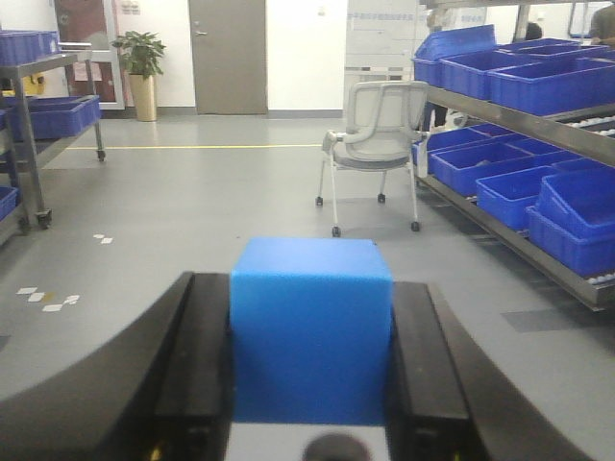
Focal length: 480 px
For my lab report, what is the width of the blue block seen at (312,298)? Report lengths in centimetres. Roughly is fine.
3 cm

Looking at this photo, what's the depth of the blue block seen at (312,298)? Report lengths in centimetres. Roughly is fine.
9 cm

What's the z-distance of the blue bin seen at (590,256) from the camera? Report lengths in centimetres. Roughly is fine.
176 cm

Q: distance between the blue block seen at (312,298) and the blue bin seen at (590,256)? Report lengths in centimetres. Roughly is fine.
199 cm

